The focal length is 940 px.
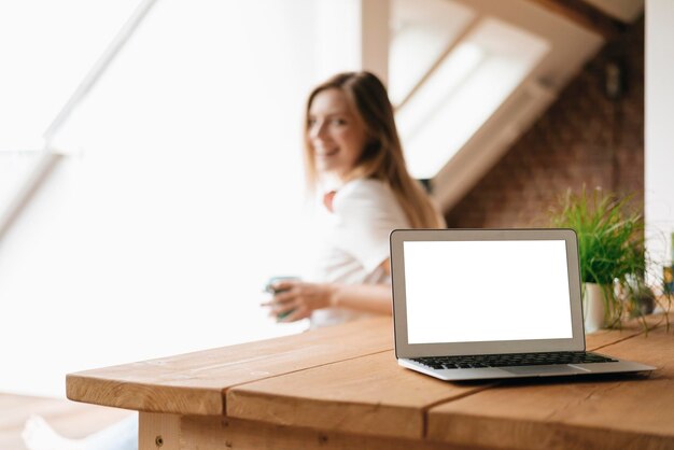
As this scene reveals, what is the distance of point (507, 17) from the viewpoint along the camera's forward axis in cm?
569

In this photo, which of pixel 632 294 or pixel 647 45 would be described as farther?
pixel 647 45

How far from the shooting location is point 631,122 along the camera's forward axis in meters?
7.14

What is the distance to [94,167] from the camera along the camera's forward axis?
176 inches

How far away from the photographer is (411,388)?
1.28 m

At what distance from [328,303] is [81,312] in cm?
264

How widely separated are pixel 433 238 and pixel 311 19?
9.69 ft

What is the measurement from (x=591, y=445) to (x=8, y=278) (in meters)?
3.97

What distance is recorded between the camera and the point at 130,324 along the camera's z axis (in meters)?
4.59

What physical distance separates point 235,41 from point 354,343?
113 inches

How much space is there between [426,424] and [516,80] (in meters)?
5.57

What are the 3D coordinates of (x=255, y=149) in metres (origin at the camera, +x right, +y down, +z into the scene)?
(-0.38, -0.36, 4.43)

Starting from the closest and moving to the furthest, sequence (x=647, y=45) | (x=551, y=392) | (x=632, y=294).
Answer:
(x=551, y=392) < (x=632, y=294) < (x=647, y=45)

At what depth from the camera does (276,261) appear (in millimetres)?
4453

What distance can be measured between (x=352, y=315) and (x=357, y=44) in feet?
6.52

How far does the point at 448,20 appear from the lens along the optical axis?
541 centimetres

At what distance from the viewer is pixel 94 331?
4609 mm

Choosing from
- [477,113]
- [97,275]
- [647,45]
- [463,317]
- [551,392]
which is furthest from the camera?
[477,113]

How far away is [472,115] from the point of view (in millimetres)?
6551

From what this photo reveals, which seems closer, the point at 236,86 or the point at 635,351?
the point at 635,351

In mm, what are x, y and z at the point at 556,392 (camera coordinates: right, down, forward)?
(292, 223, 1251)

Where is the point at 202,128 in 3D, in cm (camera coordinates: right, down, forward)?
(-64, -46, 446)

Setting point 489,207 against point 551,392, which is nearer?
point 551,392
